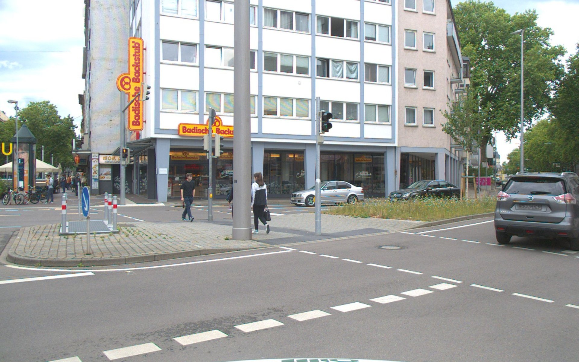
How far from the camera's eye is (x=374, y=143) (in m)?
35.6

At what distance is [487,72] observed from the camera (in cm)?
7377

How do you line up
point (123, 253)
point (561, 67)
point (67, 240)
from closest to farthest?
point (123, 253) < point (67, 240) < point (561, 67)

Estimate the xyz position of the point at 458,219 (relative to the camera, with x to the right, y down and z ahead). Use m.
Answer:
(5.73, 1.37, 17.03)

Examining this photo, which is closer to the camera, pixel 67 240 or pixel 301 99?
pixel 67 240

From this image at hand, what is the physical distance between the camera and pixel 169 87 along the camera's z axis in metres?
29.7

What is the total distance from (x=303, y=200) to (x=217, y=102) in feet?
29.1

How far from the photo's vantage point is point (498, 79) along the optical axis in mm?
73530

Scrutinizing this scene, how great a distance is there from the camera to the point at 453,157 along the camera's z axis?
48088 millimetres

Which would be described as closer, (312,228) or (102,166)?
(312,228)

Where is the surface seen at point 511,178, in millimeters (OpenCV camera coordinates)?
(5006, 0, 11204)

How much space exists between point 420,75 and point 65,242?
31498 mm

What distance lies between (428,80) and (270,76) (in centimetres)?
1537

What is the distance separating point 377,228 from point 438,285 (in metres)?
7.63

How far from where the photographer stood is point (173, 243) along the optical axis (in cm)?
1125

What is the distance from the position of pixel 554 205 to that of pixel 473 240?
90.7 inches

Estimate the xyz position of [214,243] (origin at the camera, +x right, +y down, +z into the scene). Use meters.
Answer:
(-1.88, 1.46, 11.49)

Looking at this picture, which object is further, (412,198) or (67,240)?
(412,198)

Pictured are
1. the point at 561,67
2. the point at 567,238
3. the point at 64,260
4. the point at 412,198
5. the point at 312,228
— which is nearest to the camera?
the point at 64,260

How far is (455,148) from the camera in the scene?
48.8m

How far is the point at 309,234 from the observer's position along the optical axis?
44.7 feet

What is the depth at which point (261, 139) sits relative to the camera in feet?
105

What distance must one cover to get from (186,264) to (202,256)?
0.80 m
